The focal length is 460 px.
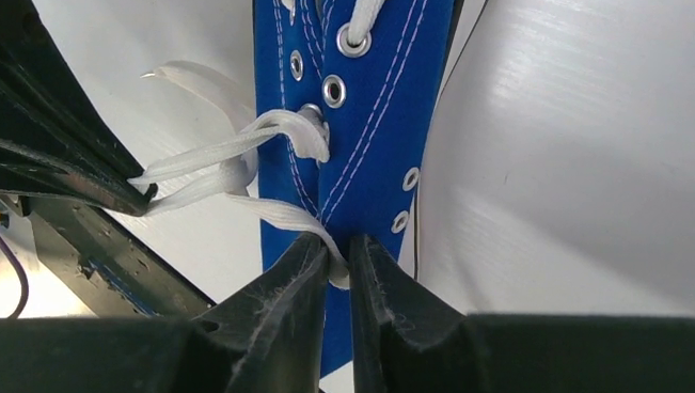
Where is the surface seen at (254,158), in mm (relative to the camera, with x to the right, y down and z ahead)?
(-37, -15, 183)

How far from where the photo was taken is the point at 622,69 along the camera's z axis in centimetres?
13.9

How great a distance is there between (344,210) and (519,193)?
0.07 metres

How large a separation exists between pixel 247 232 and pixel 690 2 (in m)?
0.23

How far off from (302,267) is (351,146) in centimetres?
4.5

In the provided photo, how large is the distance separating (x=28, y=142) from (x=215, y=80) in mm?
98

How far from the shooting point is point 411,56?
13.0 cm

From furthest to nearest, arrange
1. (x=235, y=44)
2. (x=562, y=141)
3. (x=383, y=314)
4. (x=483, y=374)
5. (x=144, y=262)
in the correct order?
(x=144, y=262) → (x=235, y=44) → (x=562, y=141) → (x=383, y=314) → (x=483, y=374)

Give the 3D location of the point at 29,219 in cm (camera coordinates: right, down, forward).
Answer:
(-32.8, 2.4, 46.9)

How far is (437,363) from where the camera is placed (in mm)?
43

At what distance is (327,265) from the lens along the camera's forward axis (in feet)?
0.46

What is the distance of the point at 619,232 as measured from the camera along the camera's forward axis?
0.16 metres

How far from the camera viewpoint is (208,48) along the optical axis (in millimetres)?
234

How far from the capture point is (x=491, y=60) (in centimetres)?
15.9

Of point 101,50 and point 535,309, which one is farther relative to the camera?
point 101,50

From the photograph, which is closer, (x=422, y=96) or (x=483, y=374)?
(x=483, y=374)

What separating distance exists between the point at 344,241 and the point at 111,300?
0.36m

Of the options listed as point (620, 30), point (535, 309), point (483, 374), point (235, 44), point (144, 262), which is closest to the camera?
point (483, 374)

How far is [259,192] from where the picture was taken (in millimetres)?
189

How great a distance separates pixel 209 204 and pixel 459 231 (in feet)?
0.53

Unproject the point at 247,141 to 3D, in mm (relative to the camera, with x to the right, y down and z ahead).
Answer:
(-37, -20, 169)

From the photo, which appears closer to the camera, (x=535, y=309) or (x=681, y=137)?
(x=681, y=137)

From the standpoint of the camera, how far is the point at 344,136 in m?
0.14
